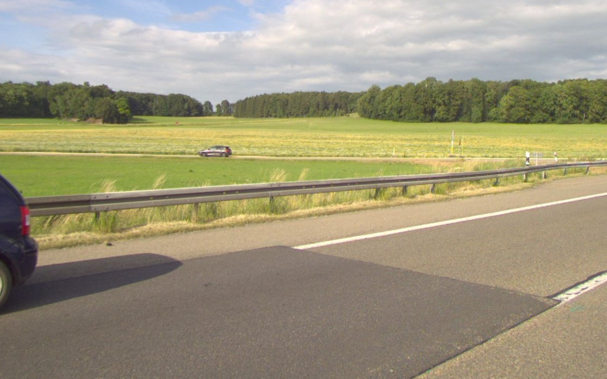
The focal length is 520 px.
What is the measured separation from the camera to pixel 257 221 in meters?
10.7

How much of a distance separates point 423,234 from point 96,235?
558 centimetres

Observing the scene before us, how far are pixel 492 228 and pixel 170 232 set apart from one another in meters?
5.98

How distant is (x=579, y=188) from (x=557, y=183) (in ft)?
9.94

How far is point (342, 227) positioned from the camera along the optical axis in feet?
33.0

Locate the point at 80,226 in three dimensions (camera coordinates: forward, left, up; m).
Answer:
(8.83, 3.85, -0.60)

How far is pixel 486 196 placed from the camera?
1650 centimetres

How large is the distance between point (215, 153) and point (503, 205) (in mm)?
55537

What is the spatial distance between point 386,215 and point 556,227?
11.2 feet

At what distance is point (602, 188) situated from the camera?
65.6 feet

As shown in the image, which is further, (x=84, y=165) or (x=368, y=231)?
(x=84, y=165)

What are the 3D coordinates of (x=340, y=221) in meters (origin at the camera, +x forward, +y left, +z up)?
(10.70, -0.75, -0.63)

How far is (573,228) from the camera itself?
32.8ft

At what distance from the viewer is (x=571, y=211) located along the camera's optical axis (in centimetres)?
1266

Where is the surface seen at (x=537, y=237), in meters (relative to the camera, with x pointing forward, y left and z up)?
(8.85, -3.91, -0.76)

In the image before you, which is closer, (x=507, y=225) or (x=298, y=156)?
(x=507, y=225)

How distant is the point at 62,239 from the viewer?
26.5 ft

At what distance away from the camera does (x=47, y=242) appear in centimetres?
795

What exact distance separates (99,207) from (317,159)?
54.5m

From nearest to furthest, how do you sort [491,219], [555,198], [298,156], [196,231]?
[196,231] → [491,219] → [555,198] → [298,156]

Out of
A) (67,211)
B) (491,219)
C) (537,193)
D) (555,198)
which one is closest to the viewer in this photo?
(67,211)

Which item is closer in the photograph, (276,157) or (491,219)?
(491,219)

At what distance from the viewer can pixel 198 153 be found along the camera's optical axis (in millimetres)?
73780
